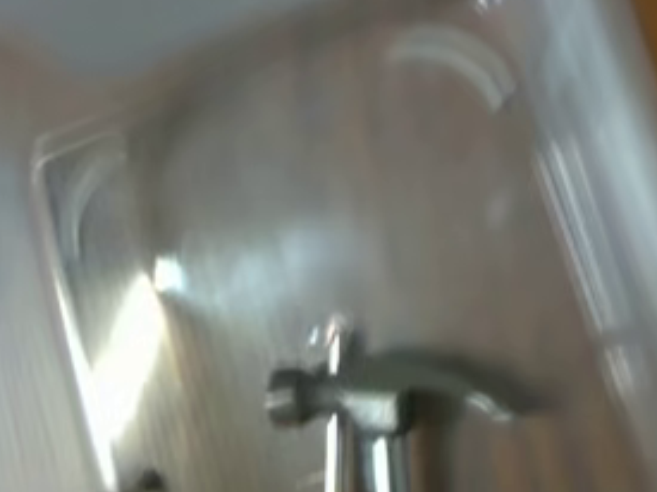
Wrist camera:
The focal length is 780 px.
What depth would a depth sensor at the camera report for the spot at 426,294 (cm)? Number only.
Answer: 22.6
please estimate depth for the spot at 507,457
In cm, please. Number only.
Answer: 21.4
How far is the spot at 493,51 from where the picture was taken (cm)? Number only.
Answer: 22.6
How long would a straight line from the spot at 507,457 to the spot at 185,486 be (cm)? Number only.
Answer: 10.0
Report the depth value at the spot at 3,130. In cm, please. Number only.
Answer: 23.7
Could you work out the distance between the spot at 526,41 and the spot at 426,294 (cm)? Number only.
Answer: 8.0
